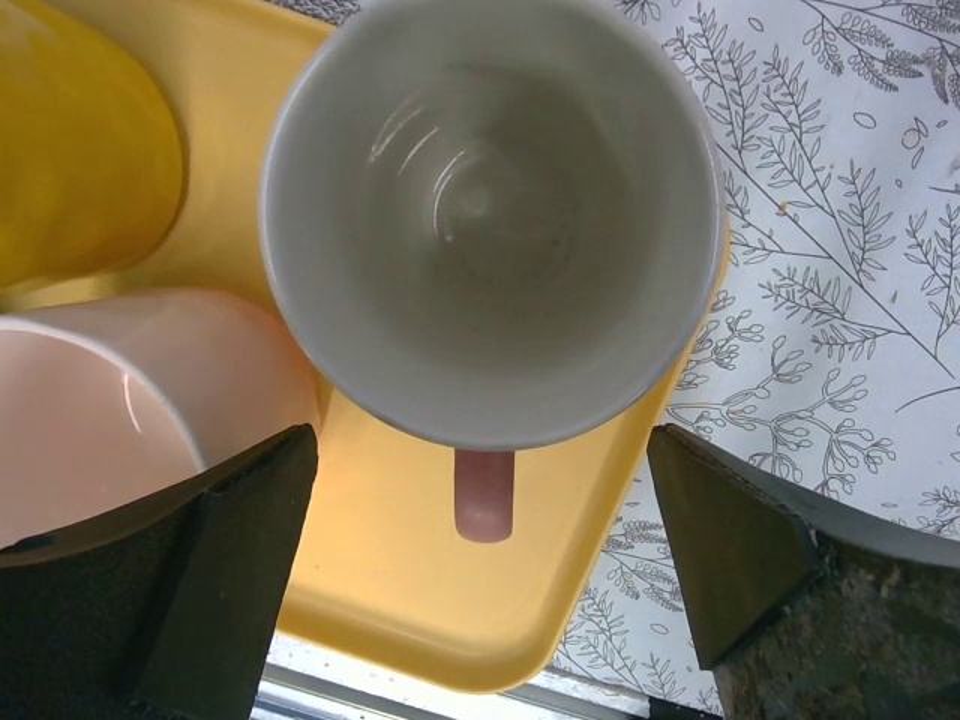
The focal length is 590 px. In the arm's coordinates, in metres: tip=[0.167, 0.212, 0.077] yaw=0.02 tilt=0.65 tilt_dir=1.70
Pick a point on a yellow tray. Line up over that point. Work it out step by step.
Yellow tray: pixel (392, 591)
Where the gripper would land: (482, 440)
Offset right in the picture: about -0.044 m
Offset up in the picture: about -0.091 m
Picture right, in the arm's axes = (cos(yaw), sin(yaw)) = (cos(0.02), sin(0.02)) = (1.000, 0.020)
Picture up, in the arm's axes = (-sin(yaw), cos(yaw)) = (-0.020, 1.000)
Move = offset right * picture right + offset up * picture up = -0.044 * (1.000, 0.020) + (-0.091) * (-0.020, 1.000) = (-0.042, -0.092) m
Goal = tip + move = (0.167, 0.212) + (-0.042, -0.092) = (0.125, 0.120) m
Length of the move = sqrt((-0.042)^2 + (-0.092)^2) = 0.101 m
Already lined up (within 0.02 m)? 0.101 >= 0.02, so no
